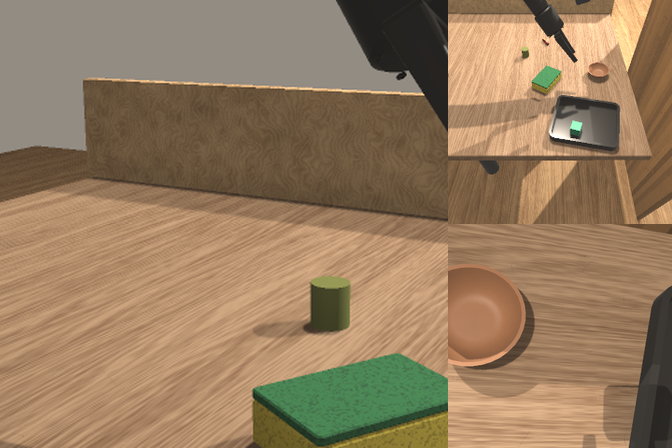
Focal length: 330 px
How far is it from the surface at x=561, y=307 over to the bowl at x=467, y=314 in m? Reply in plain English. It's about 0.078 m.
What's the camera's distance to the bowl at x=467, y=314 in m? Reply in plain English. Roughly 0.279 m from the viewpoint.
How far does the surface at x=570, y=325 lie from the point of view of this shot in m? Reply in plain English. It's roughly 0.295 m from the lens.
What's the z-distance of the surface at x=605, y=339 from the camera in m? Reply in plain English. The depth is 0.297 m.
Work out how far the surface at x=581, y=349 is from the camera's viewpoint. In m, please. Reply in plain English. I'd estimate 0.291 m.
